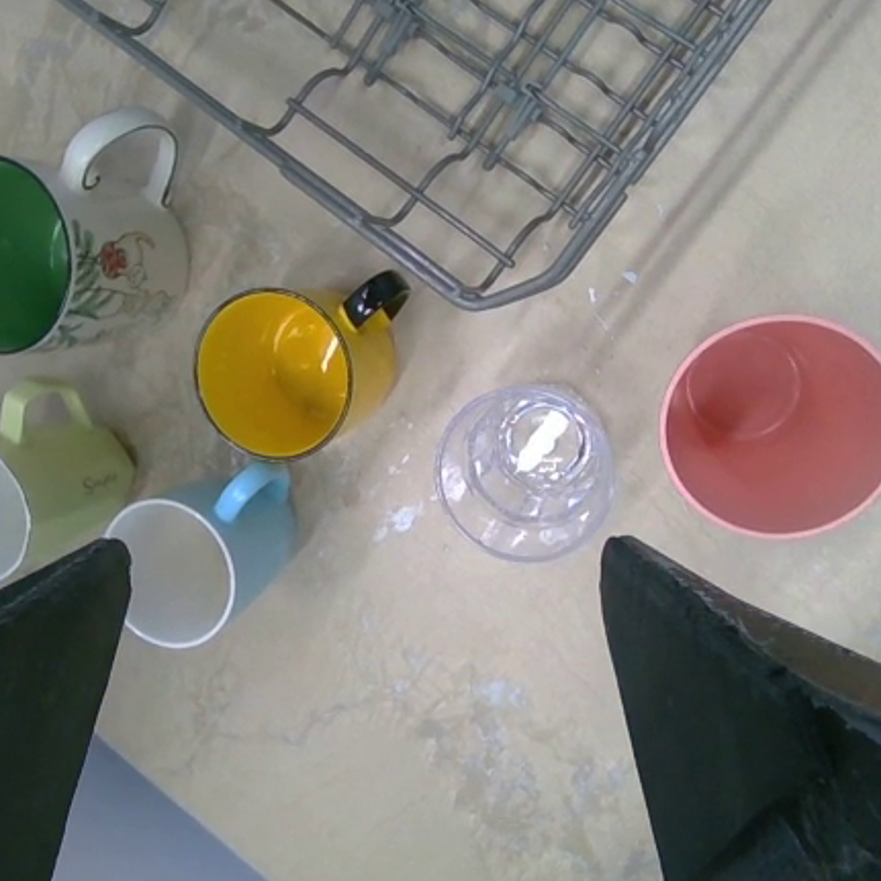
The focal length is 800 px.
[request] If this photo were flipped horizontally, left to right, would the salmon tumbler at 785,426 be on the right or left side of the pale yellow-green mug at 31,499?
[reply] left
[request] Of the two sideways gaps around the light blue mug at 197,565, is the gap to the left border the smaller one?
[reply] yes
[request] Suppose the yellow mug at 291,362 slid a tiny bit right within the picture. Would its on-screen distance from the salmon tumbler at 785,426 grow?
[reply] no
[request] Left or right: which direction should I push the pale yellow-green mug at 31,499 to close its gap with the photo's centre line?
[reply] right
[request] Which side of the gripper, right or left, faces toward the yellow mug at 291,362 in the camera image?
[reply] left
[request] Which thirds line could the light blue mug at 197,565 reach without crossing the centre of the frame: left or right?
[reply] left
